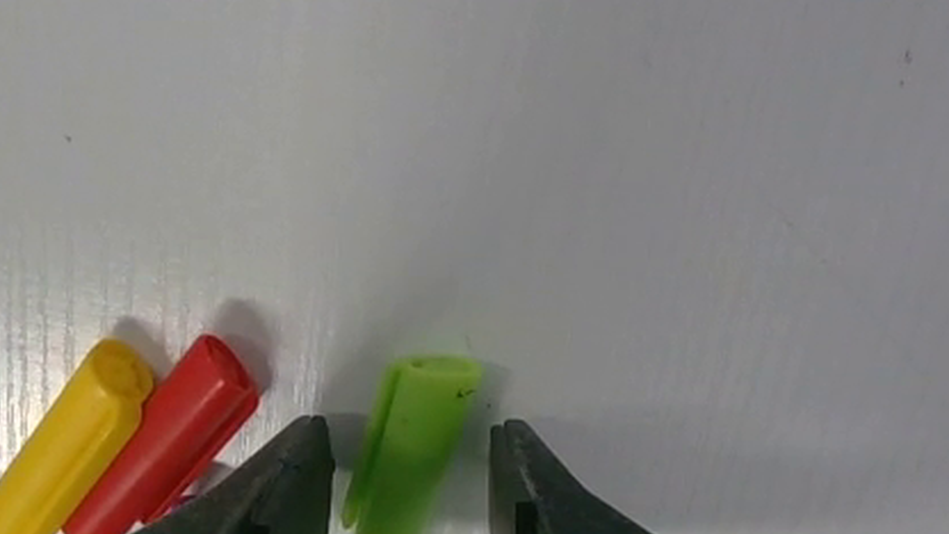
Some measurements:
<question>If the camera rolled a half turn around its lens axis, which side of the image would the yellow cap located at x=94, y=416 be on, left or right?
[1] left
[2] right</question>
<answer>2</answer>
<question>If you covered the right half of this photo with your hand, would most of the yellow cap located at x=94, y=416 still be visible?
[1] no
[2] yes</question>
<answer>2</answer>
